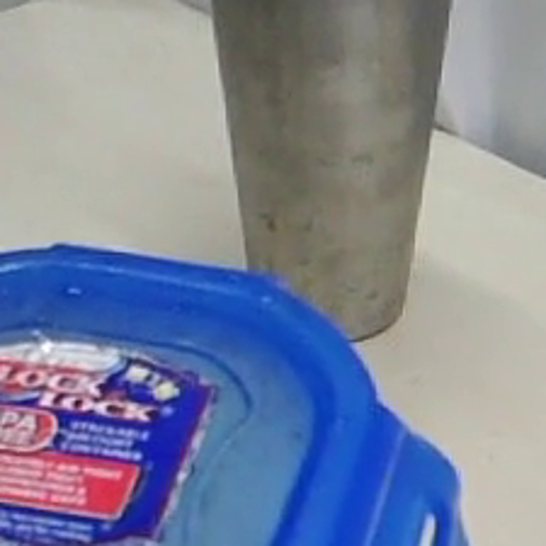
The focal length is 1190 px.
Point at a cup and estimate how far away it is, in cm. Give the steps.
Pixel: (326, 95)
Edges: (221, 89), (436, 125)
Size in pixels = √((436 - 221)² + (125 - 89)²) = 218 px
True size ≈ 7.8 cm
Depth = focal length · true size / size in pixels = 1190 · 7.8 / 218 = 42.6 cm
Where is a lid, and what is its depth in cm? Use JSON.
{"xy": [47, 476], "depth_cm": 15.2}
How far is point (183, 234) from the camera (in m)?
0.539
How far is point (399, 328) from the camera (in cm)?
48.2
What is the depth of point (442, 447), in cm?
42.8
